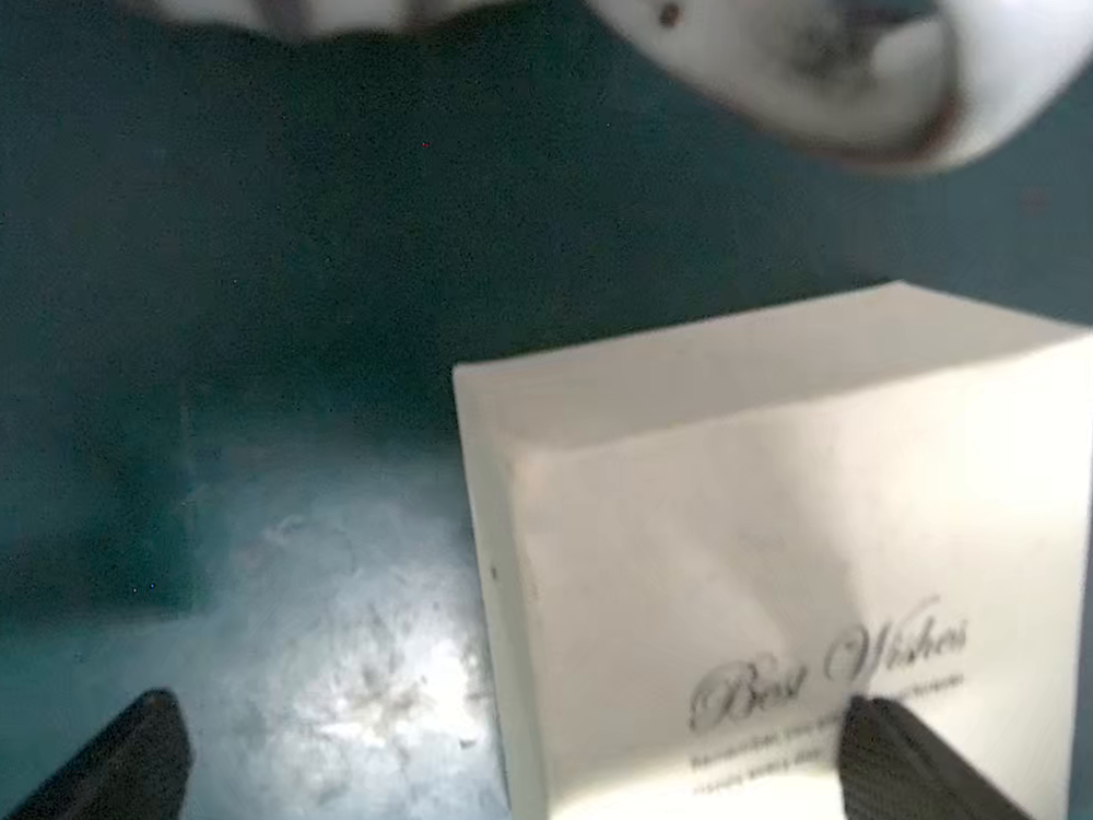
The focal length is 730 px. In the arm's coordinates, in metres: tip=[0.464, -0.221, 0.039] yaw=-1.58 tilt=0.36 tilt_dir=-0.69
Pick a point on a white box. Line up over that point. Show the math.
White box: pixel (785, 604)
Where the gripper would land: (523, 749)
Error right in the image ≈ 0.030 m
Error up in the image ≈ 0.021 m
Image right, in the arm's axes = (cos(yaw), sin(yaw)) = (cos(-1.58), sin(-1.58)) = (-0.009, -1.000)
Image up, in the arm's axes = (-sin(yaw), cos(yaw)) = (1.000, -0.009)
Move = error right * image right + error up * image up = 0.030 * (-0.009, -1.000) + 0.021 * (1.000, -0.009) = (0.021, -0.030) m
New position = tip + move = (0.464, -0.221) + (0.021, -0.030) = (0.485, -0.251) m
Length of the move = sqrt(0.021^2 + (-0.030)^2) = 0.037 m
Already lined up (within 0.02 m)? 0.037 >= 0.02, so no
